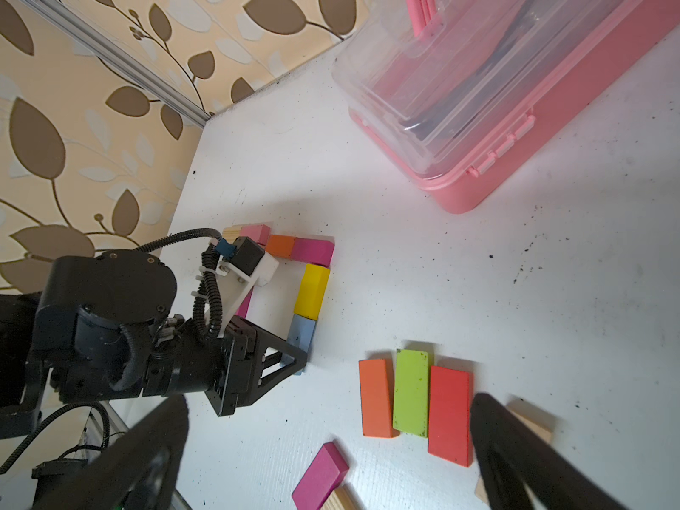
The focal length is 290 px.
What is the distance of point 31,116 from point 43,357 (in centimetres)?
69.1

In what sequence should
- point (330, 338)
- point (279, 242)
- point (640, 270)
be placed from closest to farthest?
point (640, 270) < point (330, 338) < point (279, 242)

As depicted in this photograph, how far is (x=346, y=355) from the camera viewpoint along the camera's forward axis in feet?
1.010

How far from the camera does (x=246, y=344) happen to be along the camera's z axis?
267 mm

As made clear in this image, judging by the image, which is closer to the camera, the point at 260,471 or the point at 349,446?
the point at 349,446

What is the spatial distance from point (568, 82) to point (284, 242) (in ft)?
1.066

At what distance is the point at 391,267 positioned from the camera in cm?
30.8

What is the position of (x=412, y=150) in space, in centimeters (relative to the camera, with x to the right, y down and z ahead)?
(5.4, -7.3, 21.7)

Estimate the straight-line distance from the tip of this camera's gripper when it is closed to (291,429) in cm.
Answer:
26.5

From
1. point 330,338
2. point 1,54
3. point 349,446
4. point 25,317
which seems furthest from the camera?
point 1,54

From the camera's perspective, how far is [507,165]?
9.70 inches

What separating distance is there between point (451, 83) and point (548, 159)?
11.9 centimetres

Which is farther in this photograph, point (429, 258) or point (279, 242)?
point (279, 242)

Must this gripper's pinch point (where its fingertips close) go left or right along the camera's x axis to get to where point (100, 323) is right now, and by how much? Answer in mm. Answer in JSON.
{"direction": "left", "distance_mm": 158}

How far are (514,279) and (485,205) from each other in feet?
0.227

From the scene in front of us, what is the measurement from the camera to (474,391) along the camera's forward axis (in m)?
0.234

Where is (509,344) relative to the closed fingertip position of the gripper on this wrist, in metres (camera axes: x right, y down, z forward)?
(0.135, 0.016, 0.134)

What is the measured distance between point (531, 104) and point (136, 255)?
0.305 m

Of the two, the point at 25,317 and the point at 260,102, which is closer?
the point at 25,317

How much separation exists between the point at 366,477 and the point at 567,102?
335mm

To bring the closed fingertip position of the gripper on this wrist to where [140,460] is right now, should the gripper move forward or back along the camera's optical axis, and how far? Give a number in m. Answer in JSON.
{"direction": "back", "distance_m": 0.024}

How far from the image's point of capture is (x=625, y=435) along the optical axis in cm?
18.3

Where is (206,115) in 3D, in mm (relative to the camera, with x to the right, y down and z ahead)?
(-396, -384, 817)

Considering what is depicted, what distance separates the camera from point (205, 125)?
2.583ft

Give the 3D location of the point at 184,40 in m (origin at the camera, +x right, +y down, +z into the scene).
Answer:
(-0.340, -0.436, 0.596)

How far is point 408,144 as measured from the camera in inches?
8.38

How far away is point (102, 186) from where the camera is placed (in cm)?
66.8
